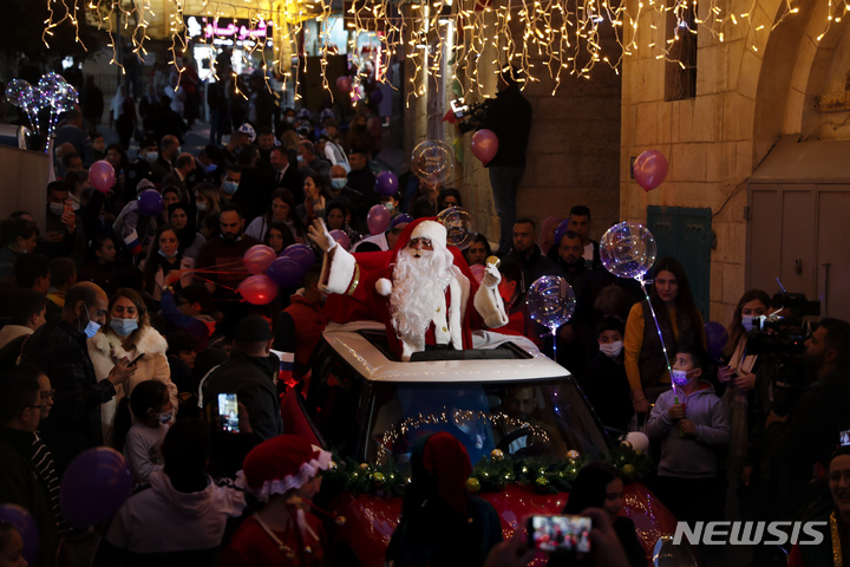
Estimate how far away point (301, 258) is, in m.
8.664
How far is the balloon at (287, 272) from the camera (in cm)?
852.3
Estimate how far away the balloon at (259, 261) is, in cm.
880.5
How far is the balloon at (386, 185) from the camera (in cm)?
1246.1
